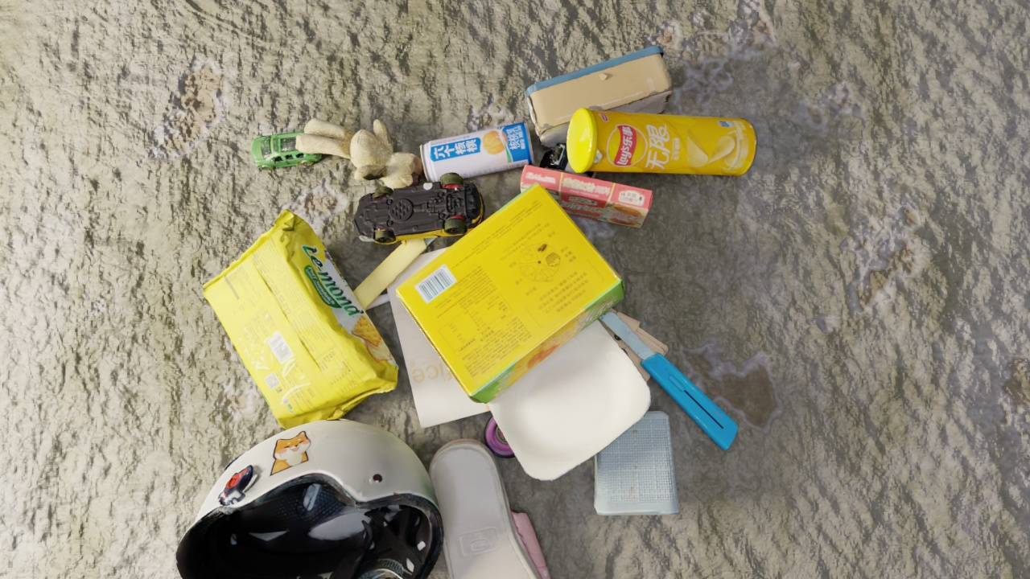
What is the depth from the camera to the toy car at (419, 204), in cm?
87.2
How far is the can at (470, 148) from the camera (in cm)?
90.9
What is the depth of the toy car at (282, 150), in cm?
93.5
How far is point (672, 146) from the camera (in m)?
0.82
